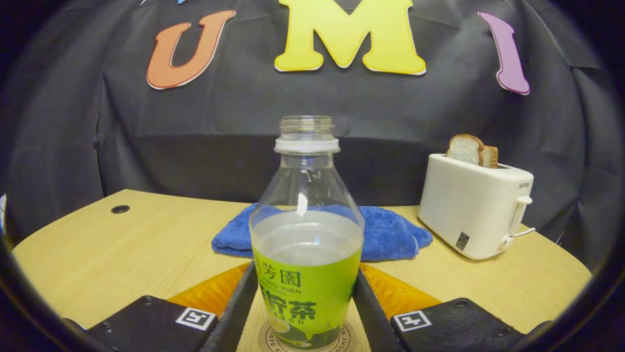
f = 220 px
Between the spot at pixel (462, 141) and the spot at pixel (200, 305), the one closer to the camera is the spot at pixel (200, 305).
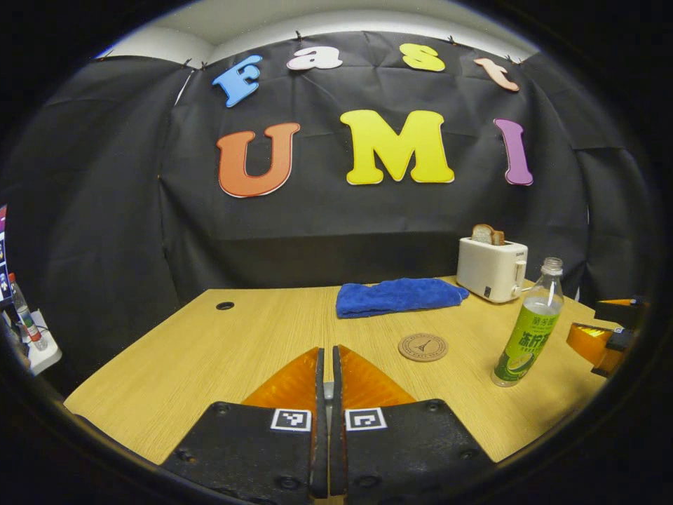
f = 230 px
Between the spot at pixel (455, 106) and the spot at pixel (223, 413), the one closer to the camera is the spot at pixel (223, 413).
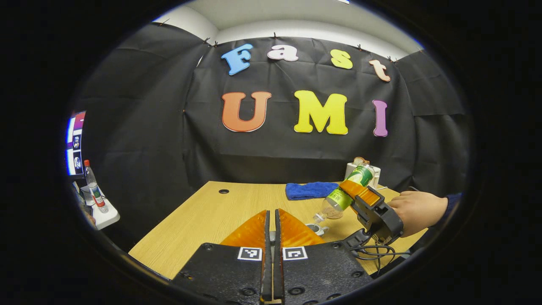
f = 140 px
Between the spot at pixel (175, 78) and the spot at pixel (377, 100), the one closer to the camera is the spot at pixel (175, 78).
